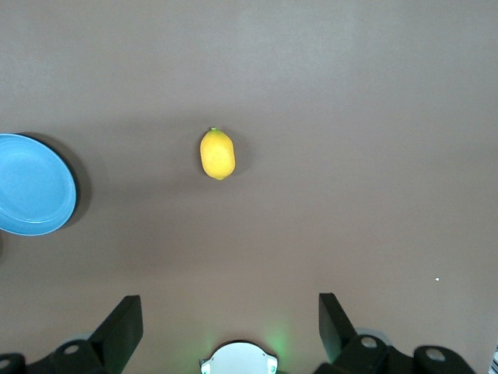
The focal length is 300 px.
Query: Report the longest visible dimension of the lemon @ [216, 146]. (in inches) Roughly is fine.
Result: approximately 4 inches
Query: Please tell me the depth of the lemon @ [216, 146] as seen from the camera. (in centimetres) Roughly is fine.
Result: approximately 51 centimetres
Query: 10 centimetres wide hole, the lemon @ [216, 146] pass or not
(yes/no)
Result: yes
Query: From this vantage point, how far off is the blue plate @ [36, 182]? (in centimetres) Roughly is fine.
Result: approximately 56 centimetres
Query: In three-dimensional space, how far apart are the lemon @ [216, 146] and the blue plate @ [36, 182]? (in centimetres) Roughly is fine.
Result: approximately 35 centimetres
